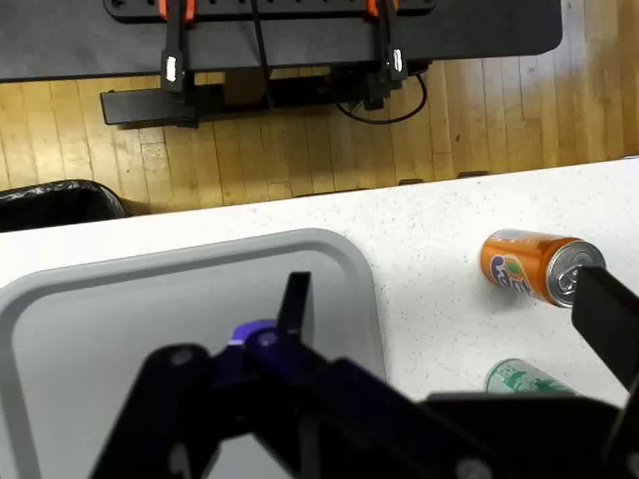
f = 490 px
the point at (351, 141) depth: 130.9 centimeters
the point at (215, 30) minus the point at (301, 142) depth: -85.4 centimeters
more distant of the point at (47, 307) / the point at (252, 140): The point at (252, 140)
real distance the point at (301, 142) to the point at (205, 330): 93.5 centimeters
